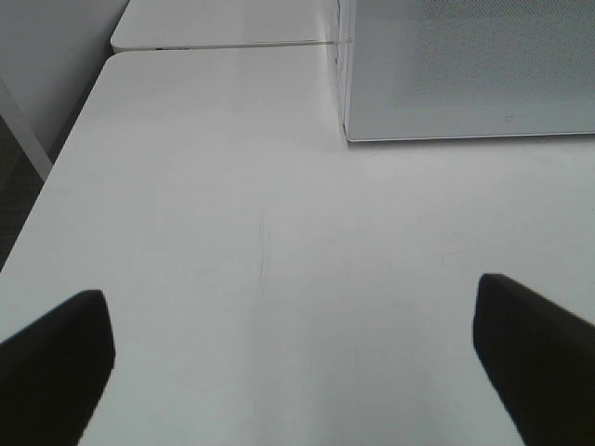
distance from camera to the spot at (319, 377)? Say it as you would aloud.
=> Three hundred sixty-one millimetres
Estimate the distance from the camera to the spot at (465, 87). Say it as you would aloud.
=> Four hundred seventy-three millimetres
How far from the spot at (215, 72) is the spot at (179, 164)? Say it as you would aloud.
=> One hundred ninety-three millimetres
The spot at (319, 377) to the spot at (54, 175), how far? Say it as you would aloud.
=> Three hundred eighty-four millimetres
